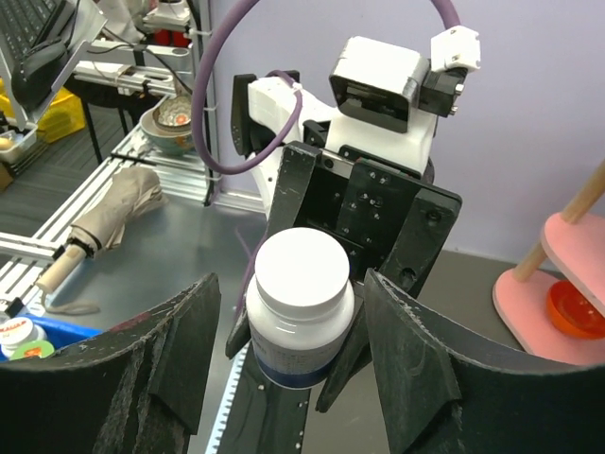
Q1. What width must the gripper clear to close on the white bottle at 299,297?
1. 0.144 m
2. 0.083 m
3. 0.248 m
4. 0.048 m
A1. 4

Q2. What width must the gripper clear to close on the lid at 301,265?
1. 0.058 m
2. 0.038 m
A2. 2

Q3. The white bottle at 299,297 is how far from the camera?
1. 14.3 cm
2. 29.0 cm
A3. 1

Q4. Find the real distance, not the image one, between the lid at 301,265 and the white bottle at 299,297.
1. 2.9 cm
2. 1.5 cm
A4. 2

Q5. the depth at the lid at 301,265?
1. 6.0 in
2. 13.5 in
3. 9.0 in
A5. 1

